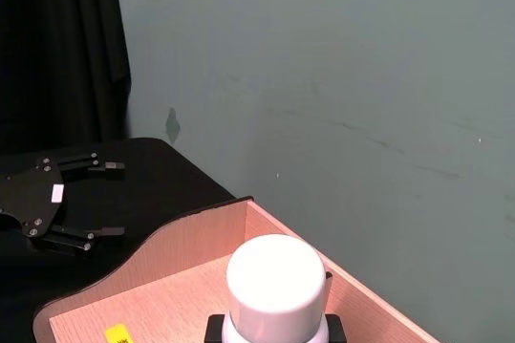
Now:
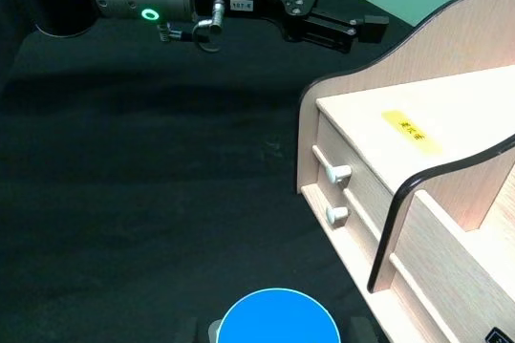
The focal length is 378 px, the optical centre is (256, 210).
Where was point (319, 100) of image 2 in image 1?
[51, 320]
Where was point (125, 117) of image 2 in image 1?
out of view
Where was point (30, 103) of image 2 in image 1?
out of view
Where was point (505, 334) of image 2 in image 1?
out of view
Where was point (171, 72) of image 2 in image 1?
out of view
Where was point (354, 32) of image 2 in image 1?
[90, 245]
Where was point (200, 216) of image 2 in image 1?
out of view
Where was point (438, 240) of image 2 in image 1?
out of view
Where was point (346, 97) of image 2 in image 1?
[79, 313]
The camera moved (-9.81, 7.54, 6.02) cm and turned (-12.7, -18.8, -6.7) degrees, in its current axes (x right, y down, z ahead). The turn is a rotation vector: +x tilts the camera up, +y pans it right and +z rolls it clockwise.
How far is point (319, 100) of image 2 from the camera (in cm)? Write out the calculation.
Match in image 1: (51, 320)
Lens distortion: small
With the camera's turn undone = (51, 320) rotated by (12.7, 18.8, 6.7) degrees = (190, 211)
Disparity in x = 190 - 319 = -129 px
Pixels from centre = 190 - 256 = -66 px
Depth = (focal length * move right - pixels from centre * move ahead) / disparity = (378 * (-9.81) - (-66) * 6.02) / (-129) = (-3708.18 - (-397.32)) / (-129) = -3310.86 / (-129) = 25.7 cm
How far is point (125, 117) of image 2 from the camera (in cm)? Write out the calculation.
Match in image 1: out of view, so can't triangulate
Depth ~ 40.6 cm
